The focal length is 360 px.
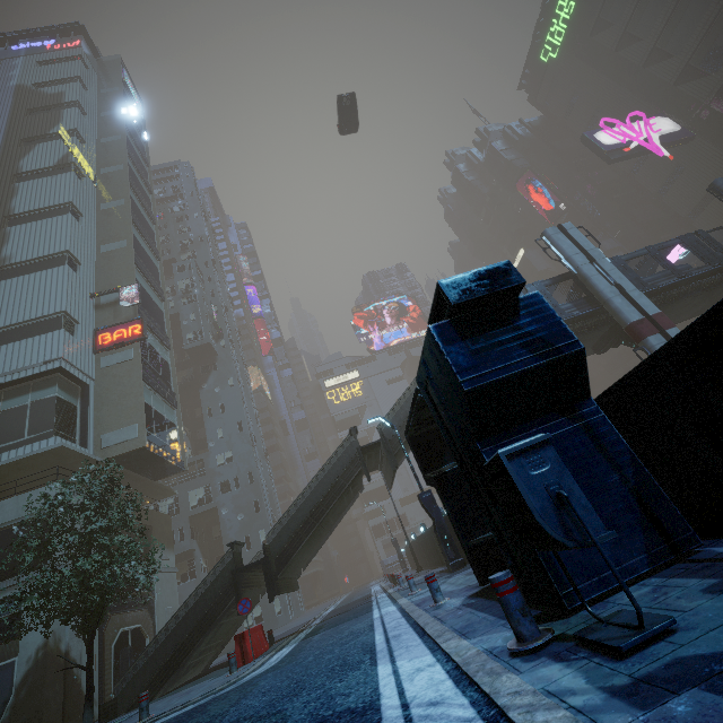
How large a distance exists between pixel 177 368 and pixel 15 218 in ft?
68.1

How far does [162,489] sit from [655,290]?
36.6 meters

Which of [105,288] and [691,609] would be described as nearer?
[691,609]

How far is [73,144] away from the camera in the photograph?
3338 cm

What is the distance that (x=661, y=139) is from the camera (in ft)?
161

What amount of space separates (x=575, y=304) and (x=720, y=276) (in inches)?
393

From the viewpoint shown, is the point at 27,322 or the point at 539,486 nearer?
the point at 539,486

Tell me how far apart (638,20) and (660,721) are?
81.7 metres

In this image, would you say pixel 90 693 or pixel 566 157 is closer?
pixel 90 693

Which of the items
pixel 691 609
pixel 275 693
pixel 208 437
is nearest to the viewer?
pixel 691 609

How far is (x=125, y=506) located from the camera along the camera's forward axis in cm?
1516

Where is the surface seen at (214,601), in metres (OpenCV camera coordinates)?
(-6.10, 9.94, 14.97)

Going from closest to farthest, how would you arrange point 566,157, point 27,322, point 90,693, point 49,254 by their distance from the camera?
1. point 90,693
2. point 27,322
3. point 49,254
4. point 566,157

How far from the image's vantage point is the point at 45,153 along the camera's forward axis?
3303cm

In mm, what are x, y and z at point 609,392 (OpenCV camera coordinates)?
(3518, 441, 5129)

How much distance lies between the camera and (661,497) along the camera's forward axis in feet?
13.7

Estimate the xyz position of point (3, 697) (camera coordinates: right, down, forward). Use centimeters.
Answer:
(-1391, 1307, 1406)

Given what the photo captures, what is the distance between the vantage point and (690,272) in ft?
73.3

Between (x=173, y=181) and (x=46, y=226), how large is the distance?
143 ft

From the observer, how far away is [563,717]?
2.03 metres

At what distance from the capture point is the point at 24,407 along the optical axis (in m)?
20.8

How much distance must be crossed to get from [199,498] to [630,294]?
40.2 meters

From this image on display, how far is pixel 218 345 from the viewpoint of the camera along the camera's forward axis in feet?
153
